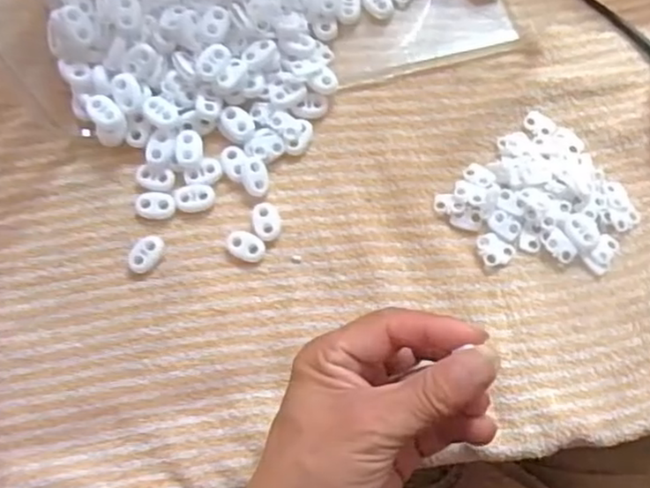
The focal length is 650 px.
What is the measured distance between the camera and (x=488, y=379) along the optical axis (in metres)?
0.264

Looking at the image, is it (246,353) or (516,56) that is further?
(516,56)

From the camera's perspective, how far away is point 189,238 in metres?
0.384

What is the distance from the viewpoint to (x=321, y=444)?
0.863 ft

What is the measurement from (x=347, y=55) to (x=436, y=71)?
5.5 centimetres

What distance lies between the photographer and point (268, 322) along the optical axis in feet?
1.198

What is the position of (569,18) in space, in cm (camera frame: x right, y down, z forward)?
(15.3, -14.0, 40.0)

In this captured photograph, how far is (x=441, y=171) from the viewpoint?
1.257 feet

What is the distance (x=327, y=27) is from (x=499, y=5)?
10.7 centimetres

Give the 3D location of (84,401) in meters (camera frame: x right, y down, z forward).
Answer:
(-0.128, 0.086, 0.362)

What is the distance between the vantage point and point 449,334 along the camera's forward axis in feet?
0.906

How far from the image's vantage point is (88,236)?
38.8 centimetres

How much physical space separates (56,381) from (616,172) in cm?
33.9

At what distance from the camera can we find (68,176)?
0.400 meters

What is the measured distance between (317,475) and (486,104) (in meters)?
0.242

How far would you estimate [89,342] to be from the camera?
0.371 metres

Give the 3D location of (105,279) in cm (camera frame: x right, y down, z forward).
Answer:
(-12.2, 2.0, 38.0)

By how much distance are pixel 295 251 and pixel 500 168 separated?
128 millimetres

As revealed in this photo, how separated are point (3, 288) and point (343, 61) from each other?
0.236 m
